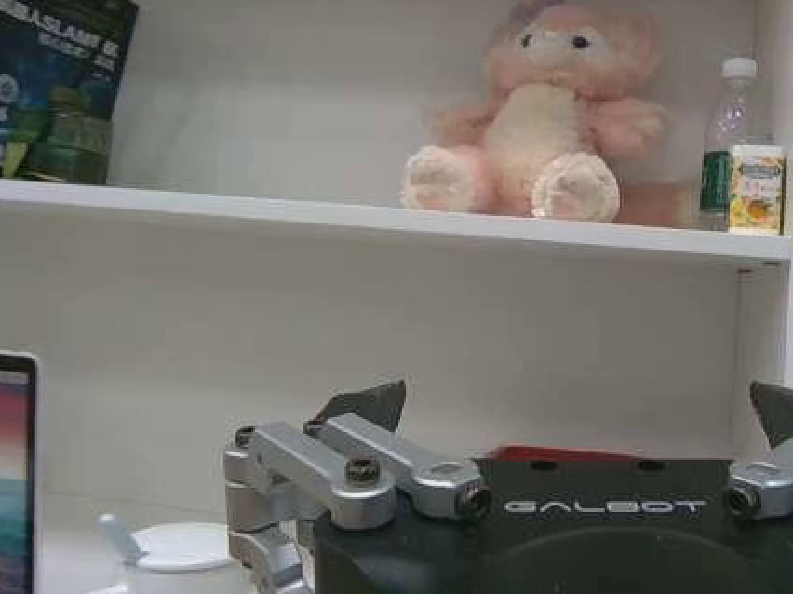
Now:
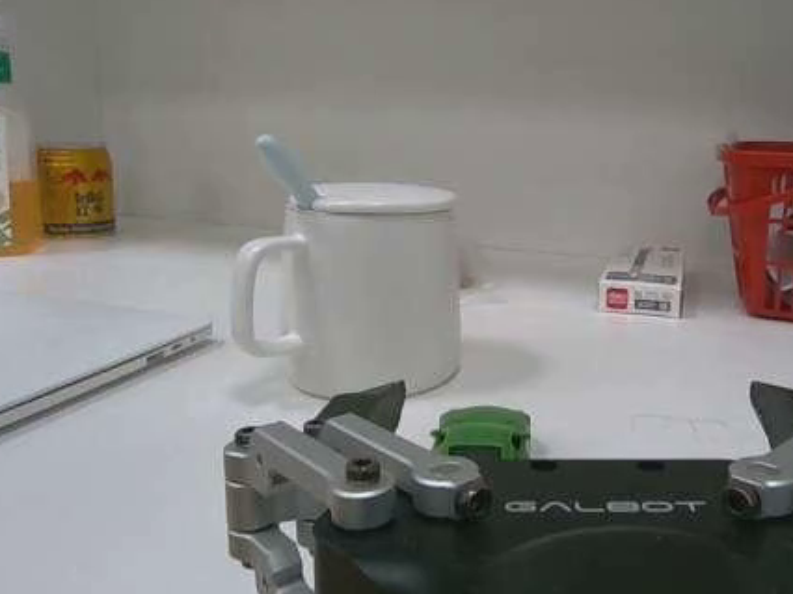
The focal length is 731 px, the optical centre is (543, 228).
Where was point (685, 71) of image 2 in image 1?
[484, 376]
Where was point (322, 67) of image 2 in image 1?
[180, 344]
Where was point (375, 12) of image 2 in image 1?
[233, 302]
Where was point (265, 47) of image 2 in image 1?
[129, 321]
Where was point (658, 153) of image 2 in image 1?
[459, 440]
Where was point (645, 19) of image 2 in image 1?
[454, 332]
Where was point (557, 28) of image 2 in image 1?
[384, 332]
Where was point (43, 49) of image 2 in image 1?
out of view
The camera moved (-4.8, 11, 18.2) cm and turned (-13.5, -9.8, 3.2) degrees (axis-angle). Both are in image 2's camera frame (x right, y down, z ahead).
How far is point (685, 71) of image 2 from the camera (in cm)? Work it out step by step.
Match in image 1: (484, 376)
Lens distortion: small
With the camera's turn undone = (484, 376) rotated by (13.5, 9.8, -3.2) degrees = (613, 201)
Parallax in y = 201 - 71 = 130 px
Pixels from centre = 201 - 228 = -27 px
Depth = (focal length · move down - pixels from centre · move ahead) / parallax = (731 · 11 - (-27) · 18.2) / 130 = (8041 - (-491.4)) / 130 = 8532.4 / 130 = 65.6 cm
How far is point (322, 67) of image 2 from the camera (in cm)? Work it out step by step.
Match in image 1: (180, 344)
Lens distortion: small
With the camera's turn undone = (180, 344) rotated by (13.5, 9.8, -3.2) degrees = (330, 184)
Parallax in y = 184 - 67 = 117 px
Pixels from centre = 184 - 228 = -44 px
Depth = (focal length · move down - pixels from centre · move ahead) / parallax = (731 · 11 - (-44) · 18.2) / 117 = (8041 - (-800.8)) / 117 = 8841.8 / 117 = 75.6 cm
